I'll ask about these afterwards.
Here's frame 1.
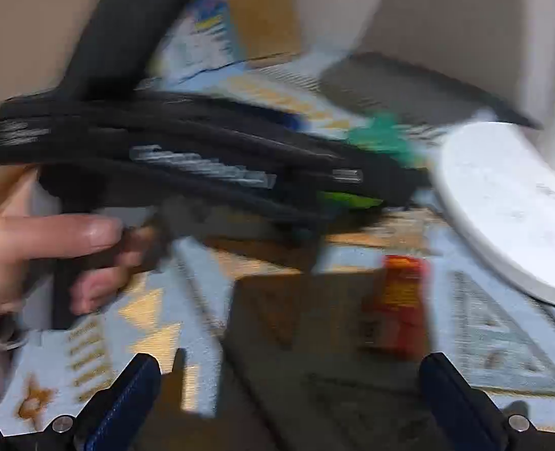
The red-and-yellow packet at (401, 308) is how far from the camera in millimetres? The red-and-yellow packet at (401, 308) sits 117 millimeters from the camera.
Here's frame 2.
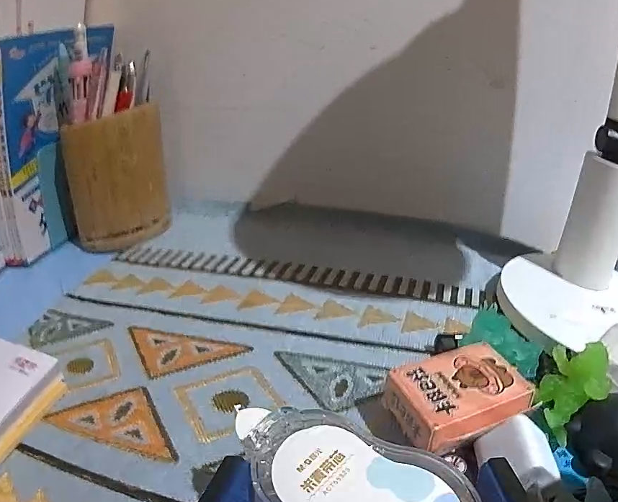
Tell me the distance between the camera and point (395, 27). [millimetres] As far as I can tell, point (395, 27) is 341 millimeters from the camera.
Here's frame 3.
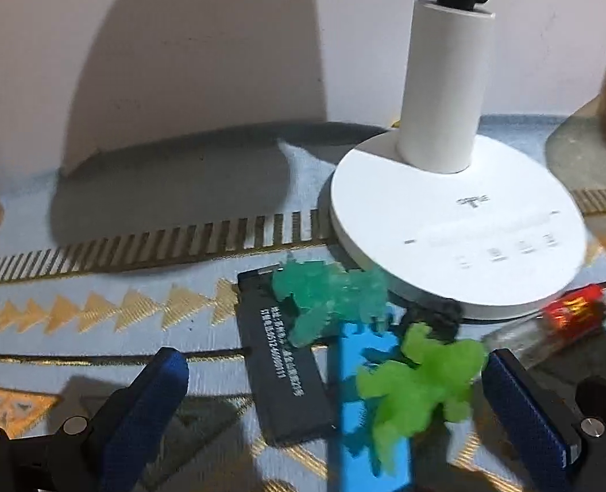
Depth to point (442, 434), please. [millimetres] The estimated depth of point (442, 434) from the camera is 114 millimeters.
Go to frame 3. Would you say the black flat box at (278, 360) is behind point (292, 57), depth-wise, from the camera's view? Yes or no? no
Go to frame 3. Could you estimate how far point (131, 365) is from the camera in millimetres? The range from the camera to point (131, 365) is 144 millimeters.
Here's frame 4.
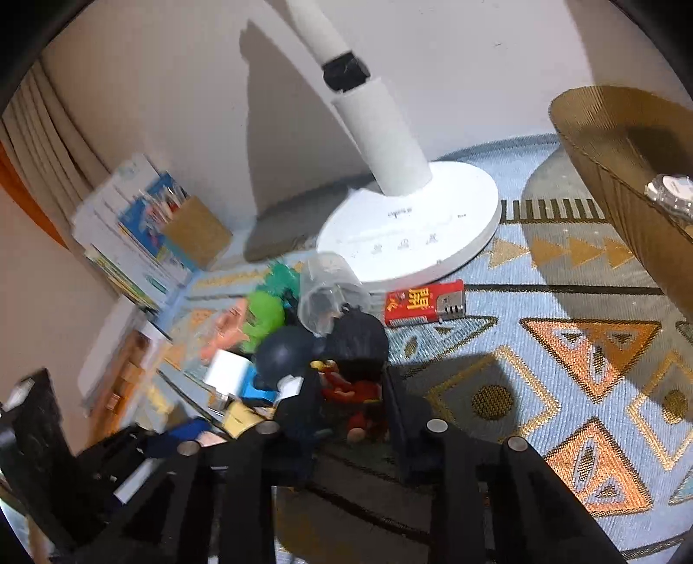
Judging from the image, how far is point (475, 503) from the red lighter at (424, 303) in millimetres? The actual distance between point (475, 503) and the red lighter at (424, 303) is close to 110 millimeters.
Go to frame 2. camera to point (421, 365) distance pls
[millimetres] The estimated depth of point (421, 365) from the camera is 191 millimeters.
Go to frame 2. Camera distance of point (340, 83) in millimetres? The depth of point (340, 83) is 375 millimeters.
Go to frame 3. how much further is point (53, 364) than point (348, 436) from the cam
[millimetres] Taking point (348, 436) as the reference, point (53, 364) is farther away by 36 millimeters.
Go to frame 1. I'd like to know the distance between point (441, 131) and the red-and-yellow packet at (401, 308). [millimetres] distance from point (441, 131) to the red-and-yellow packet at (401, 308) is roughly 164 millimeters
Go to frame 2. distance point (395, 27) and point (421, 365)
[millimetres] The straight-line distance between point (395, 27) and point (421, 365) is 289 millimeters.
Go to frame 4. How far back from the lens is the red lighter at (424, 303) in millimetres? Measured from the camera, the red lighter at (424, 303) is 143 millimeters away.
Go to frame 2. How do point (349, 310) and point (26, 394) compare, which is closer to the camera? Between point (349, 310) and point (26, 394), the one that comes first in depth is point (26, 394).
